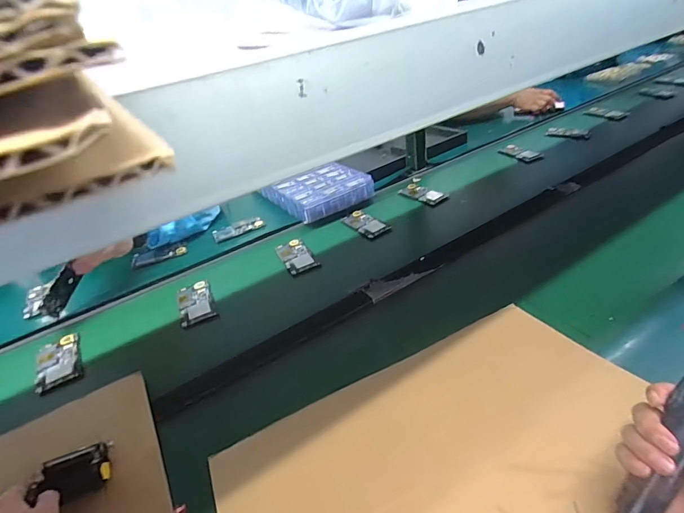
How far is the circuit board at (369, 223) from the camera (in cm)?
95.4
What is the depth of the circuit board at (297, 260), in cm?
87.7
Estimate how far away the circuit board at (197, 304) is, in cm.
78.7
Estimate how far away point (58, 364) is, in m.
0.69
